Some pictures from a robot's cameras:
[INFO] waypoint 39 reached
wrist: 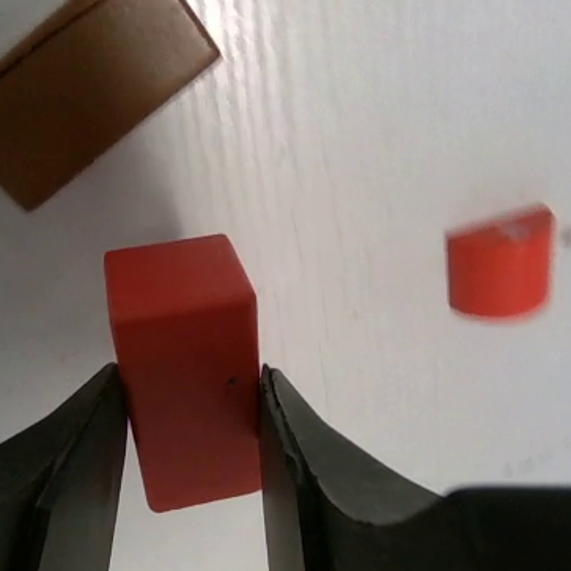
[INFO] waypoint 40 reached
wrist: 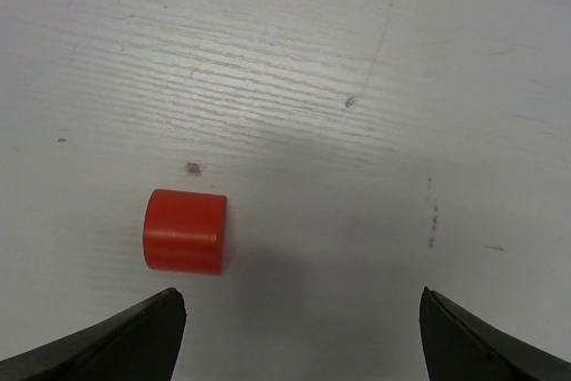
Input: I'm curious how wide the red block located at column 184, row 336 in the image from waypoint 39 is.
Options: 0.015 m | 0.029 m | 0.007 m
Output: 0.029 m
